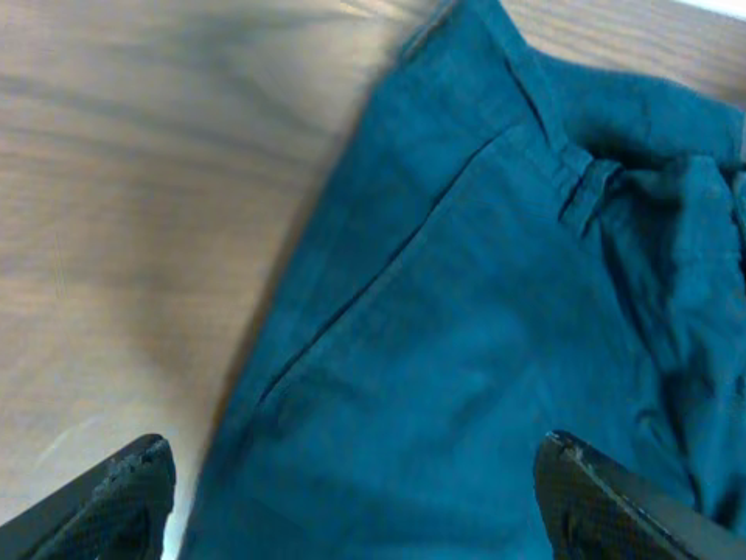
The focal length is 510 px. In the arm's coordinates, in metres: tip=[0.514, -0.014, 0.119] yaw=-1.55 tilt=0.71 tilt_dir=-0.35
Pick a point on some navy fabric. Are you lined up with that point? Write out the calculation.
Navy fabric: pixel (558, 274)
Where the gripper would land, going straight down: (265, 417)
Gap right in the picture ~ 0.145 m
Gap up in the picture ~ 0.070 m
Picture right, in the arm's axes = (cos(yaw), sin(yaw)) = (cos(-1.55), sin(-1.55)) = (0.021, -1.000)
Picture up, in the arm's axes = (-sin(yaw), cos(yaw)) = (1.000, 0.021)
Move = gap right * picture right + gap up * picture up = 0.145 * (0.021, -1.000) + 0.070 * (1.000, 0.021) = (0.073, -0.144) m
New position = tip + move = (0.514, -0.014) + (0.073, -0.144) = (0.587, -0.158) m
Distance to move = sqrt(0.073**2 + (-0.144)**2) = 0.161 m
Lined up (within 0.02 m)? 0.161 >= 0.02, so no
